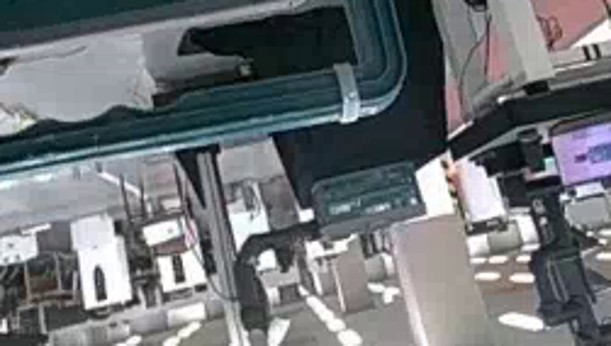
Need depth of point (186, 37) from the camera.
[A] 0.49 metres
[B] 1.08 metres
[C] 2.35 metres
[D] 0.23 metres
[C]
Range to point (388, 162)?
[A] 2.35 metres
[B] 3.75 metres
[A]
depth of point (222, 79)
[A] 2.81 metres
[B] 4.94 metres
[A]
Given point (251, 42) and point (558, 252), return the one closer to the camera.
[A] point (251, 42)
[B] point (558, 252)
[B]
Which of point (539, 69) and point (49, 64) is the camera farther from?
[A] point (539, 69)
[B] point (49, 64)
[B]
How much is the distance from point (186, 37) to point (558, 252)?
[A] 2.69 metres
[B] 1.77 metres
[B]
